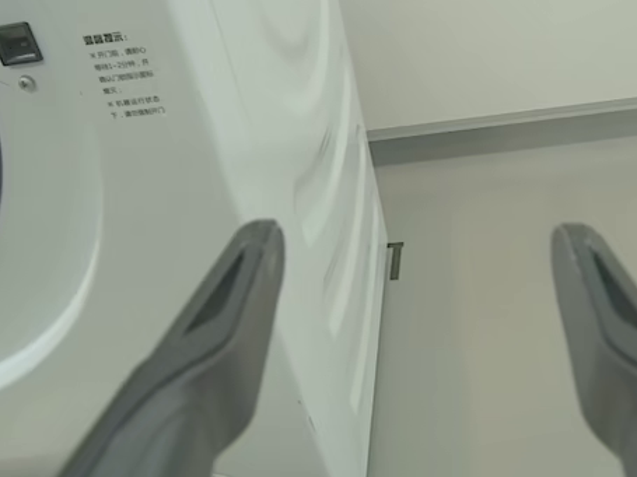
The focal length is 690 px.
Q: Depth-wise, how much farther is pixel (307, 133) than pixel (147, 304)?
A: 0.10 m
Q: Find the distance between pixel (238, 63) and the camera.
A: 0.40 m
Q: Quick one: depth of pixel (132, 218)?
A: 0.39 m
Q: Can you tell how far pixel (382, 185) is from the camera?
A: 1.05 m
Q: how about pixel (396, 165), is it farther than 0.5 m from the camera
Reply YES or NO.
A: YES
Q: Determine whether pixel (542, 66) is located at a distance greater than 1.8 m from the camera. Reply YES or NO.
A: NO
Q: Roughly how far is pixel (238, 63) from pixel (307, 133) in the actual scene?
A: 0.14 m
